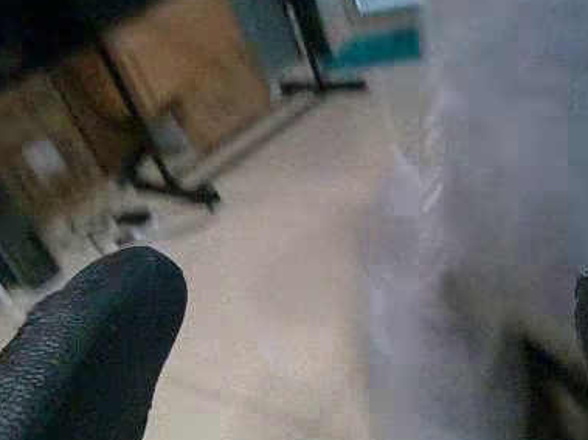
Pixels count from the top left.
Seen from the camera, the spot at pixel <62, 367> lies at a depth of 65 millimetres.
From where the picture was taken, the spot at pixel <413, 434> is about 634 millimetres away.
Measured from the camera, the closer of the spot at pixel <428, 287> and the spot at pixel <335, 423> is the spot at pixel <428, 287>.
